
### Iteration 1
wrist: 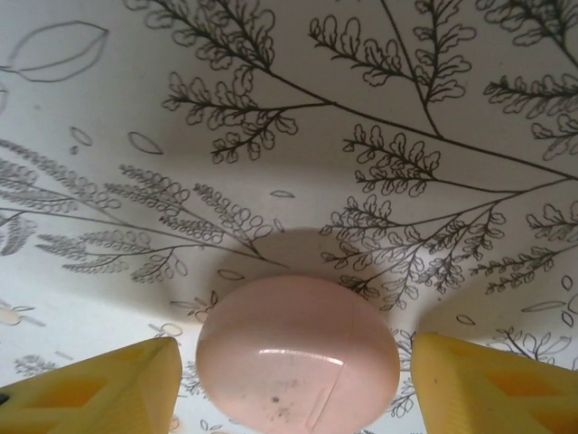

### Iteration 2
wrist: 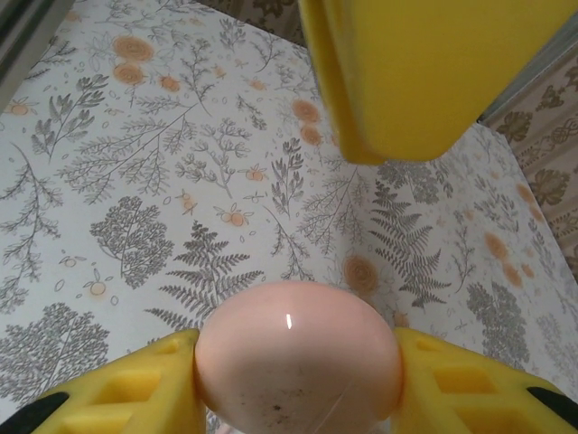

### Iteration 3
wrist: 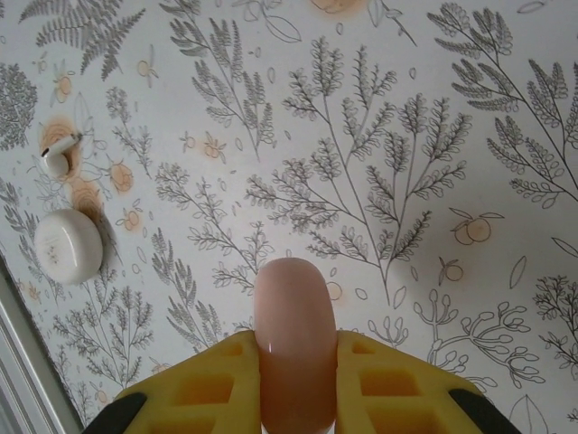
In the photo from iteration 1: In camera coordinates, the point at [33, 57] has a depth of 2.5 inches.
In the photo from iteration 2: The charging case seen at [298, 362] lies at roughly 2.7 inches from the camera.
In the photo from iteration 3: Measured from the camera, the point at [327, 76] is 6.2 inches away.
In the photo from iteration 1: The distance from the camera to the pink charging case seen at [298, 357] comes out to 2.8 inches.
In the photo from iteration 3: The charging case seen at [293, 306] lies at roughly 3.2 inches from the camera.
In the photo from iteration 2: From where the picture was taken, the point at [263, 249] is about 12.2 inches away.
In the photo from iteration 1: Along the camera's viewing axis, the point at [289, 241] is 3.2 inches out.
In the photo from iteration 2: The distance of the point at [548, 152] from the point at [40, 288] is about 28.2 inches.
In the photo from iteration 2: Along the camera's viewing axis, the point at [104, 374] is 2.8 inches out.
